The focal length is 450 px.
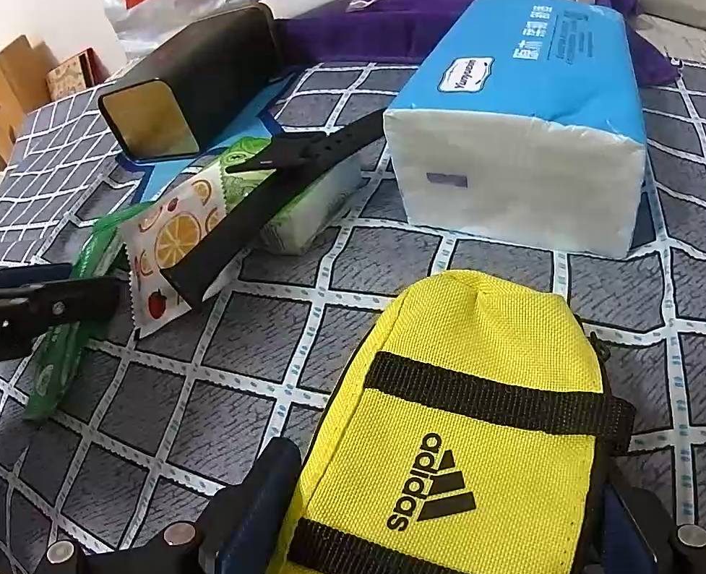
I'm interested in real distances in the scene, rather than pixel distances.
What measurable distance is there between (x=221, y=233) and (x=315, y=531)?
0.12 metres

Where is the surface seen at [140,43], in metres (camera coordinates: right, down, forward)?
(-0.315, -0.344, 0.511)

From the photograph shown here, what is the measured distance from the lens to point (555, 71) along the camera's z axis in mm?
132

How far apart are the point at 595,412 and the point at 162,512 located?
139 mm

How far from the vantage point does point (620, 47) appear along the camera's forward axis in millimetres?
145

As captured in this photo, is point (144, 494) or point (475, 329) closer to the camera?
point (475, 329)

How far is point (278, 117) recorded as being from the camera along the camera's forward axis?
26.8 centimetres

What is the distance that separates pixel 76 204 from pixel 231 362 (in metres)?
0.20

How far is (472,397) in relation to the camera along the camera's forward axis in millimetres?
100

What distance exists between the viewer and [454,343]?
0.11 m

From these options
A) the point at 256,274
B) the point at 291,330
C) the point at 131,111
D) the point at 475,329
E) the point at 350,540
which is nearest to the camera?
the point at 350,540

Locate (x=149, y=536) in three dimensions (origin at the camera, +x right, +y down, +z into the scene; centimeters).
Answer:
(-7.5, 8.2, 12.5)

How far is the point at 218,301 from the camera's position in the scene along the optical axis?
0.18 meters

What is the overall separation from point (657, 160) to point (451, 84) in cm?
11.7

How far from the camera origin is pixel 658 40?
0.889 ft

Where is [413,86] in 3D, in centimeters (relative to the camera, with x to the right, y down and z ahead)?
(1.9, -7.2, 14.7)

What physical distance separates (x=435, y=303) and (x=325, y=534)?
64 mm

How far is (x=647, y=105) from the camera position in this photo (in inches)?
7.99

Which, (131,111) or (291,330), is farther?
(131,111)

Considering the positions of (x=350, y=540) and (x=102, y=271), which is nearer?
(x=350, y=540)

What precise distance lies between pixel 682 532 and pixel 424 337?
3.01 inches

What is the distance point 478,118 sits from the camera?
0.420 ft

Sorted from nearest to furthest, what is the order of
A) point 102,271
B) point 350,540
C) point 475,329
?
point 350,540 → point 475,329 → point 102,271
